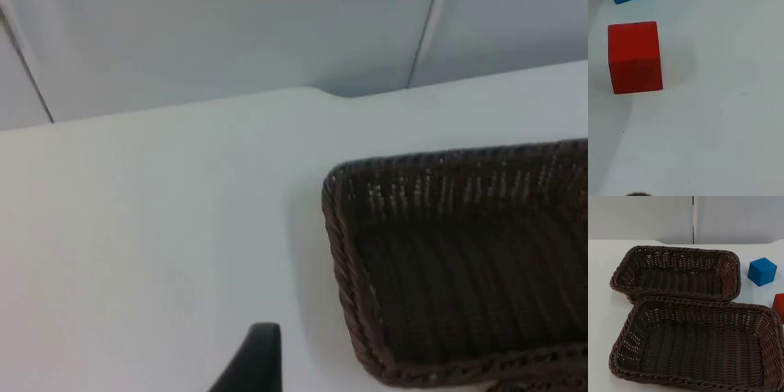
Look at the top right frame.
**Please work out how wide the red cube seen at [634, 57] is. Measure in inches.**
1.9 in

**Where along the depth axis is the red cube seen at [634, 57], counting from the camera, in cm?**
46.3 cm

